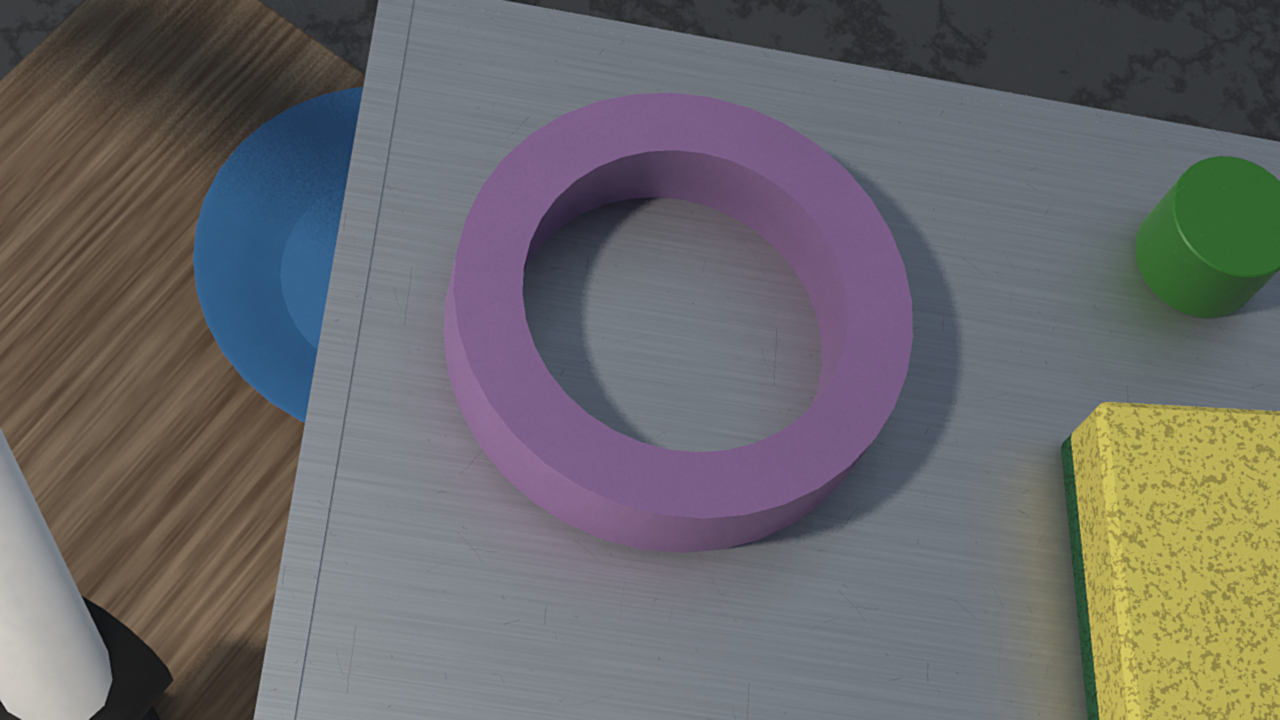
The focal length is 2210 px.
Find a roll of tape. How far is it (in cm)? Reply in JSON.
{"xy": [732, 182], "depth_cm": 52.9}
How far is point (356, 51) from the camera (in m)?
2.019
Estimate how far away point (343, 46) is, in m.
2.019
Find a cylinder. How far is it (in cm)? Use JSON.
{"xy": [1212, 237], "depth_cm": 53.6}
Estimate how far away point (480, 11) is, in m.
0.553
